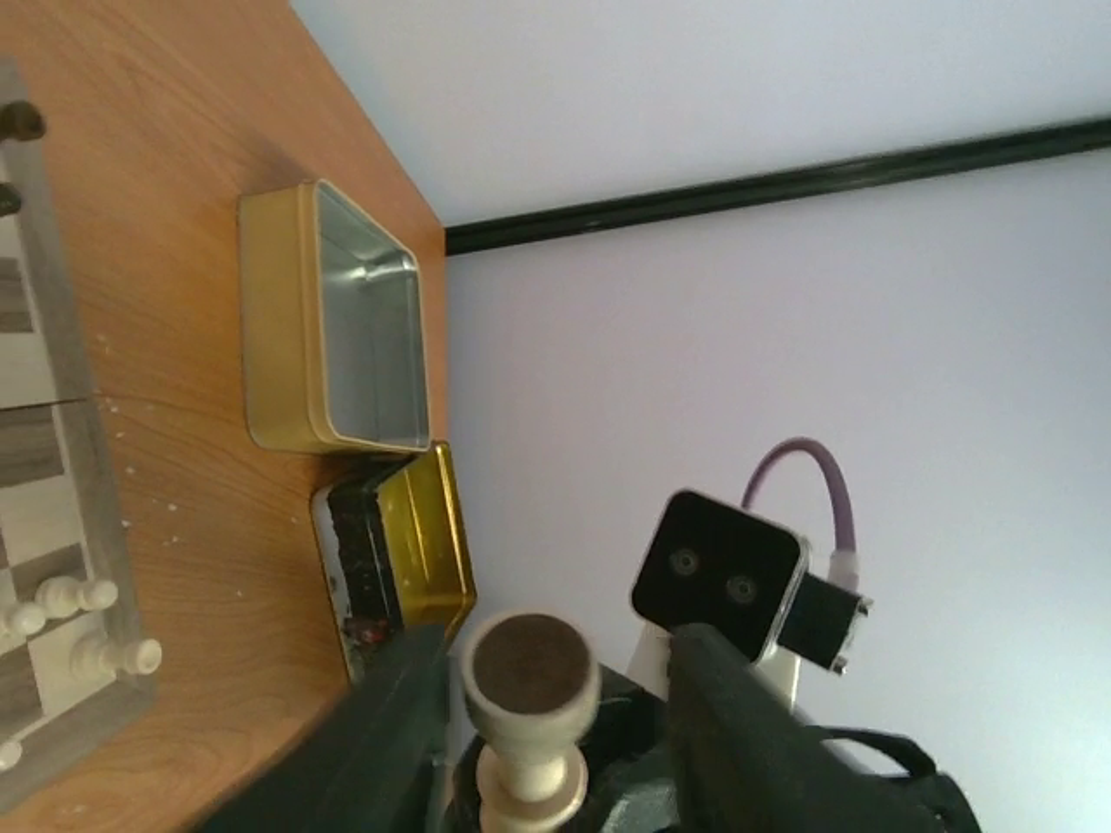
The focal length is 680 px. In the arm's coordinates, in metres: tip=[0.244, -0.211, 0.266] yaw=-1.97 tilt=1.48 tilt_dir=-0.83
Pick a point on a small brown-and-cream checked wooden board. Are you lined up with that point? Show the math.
Small brown-and-cream checked wooden board: pixel (59, 504)
Where the gripper would land, going straight down: (559, 666)
Error right in the image ≈ 0.088 m (measured parallel to the ground, though from here the point appears left of the landing spot)
Error up in the image ≈ 0.115 m
Image right, in the arm's axes = (cos(yaw), sin(yaw)) = (cos(-1.97), sin(-1.97)) = (-0.389, -0.921)
Image up, in the arm's axes = (-sin(yaw), cos(yaw)) = (0.921, -0.389)
Move = error right · image right + error up · image up = 0.088 · (-0.389, -0.921) + 0.115 · (0.921, -0.389) = (0.072, -0.126) m
Target = tip + move = (0.244, -0.211) + (0.072, -0.126) = (0.316, -0.337) m
Distance to move = √(0.072² + (-0.126)²) = 0.145 m
Lined up (within 0.02 m)? 0.145 ≥ 0.02, so no
